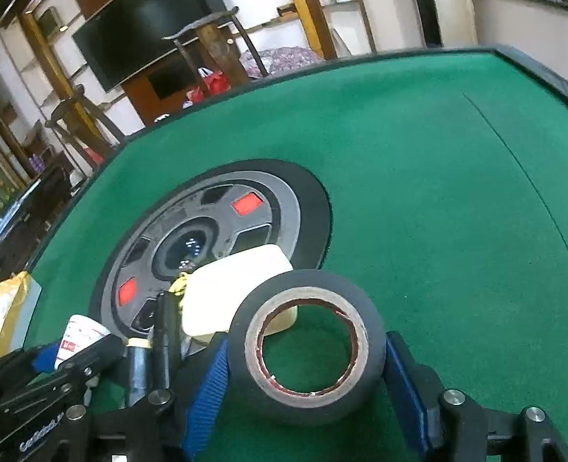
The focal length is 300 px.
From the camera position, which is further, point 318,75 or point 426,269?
point 318,75

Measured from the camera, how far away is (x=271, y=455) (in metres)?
0.103

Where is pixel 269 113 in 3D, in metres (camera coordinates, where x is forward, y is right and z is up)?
(0.379, -0.020, 0.157)

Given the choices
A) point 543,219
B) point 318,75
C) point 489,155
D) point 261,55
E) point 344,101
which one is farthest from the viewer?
point 261,55

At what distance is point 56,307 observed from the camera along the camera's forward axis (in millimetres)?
261

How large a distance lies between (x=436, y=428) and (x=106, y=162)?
0.737m

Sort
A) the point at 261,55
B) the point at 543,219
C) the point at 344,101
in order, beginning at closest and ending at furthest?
the point at 543,219
the point at 344,101
the point at 261,55

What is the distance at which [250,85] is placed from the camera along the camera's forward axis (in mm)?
521

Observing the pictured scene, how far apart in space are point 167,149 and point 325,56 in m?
1.740

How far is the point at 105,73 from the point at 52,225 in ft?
7.058

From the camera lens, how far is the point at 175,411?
6.5cm

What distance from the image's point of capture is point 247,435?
11.3 centimetres

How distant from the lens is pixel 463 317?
11.6 cm

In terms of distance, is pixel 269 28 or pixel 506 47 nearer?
pixel 506 47

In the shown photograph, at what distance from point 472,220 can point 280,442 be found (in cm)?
15.6

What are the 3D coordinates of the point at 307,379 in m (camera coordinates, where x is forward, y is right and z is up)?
(0.125, 0.010, -0.067)

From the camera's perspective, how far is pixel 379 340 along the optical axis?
99mm

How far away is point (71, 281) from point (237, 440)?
0.940 ft

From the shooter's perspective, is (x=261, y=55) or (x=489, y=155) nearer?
(x=489, y=155)

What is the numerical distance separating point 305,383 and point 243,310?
0.155 feet

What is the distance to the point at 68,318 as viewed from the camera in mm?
236

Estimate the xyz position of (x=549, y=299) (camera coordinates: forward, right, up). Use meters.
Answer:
(0.101, 0.129, -0.029)

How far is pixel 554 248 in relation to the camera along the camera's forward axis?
116 millimetres
